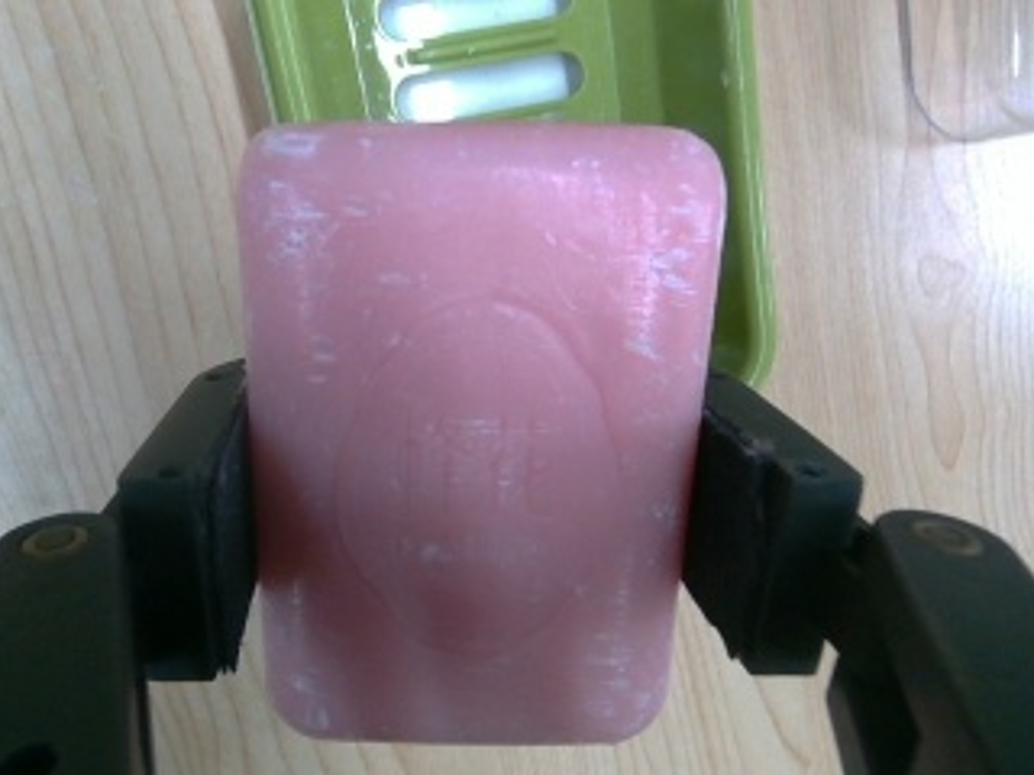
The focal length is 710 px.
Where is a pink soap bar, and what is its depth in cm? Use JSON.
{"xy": [483, 256], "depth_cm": 6.1}
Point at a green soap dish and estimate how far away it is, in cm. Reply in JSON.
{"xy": [382, 59], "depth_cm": 13.4}
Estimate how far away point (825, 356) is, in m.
0.188
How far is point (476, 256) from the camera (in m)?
0.061
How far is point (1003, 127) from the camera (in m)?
0.180
